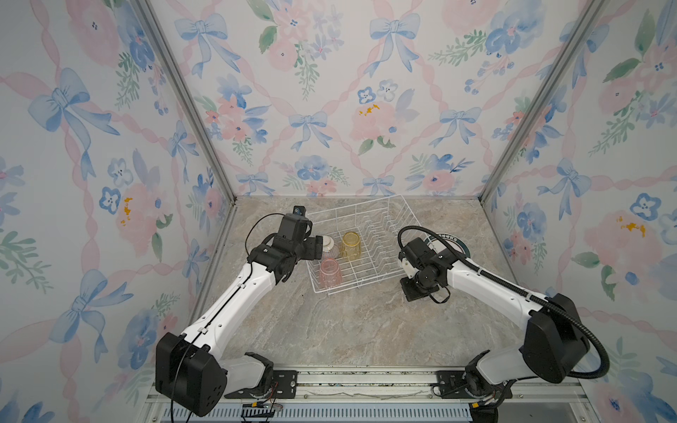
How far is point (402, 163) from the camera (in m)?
1.12
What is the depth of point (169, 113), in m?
0.83
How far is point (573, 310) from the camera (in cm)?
44.8
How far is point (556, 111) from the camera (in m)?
0.85
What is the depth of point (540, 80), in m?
0.86
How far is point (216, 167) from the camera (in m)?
1.10
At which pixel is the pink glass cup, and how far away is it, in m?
(330, 275), 0.871 m
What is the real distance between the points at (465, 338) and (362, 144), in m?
0.79
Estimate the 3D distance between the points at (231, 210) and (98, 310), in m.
0.71
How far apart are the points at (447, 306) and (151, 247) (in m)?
0.94
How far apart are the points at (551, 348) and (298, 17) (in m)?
0.96
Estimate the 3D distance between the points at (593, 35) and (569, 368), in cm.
87.4
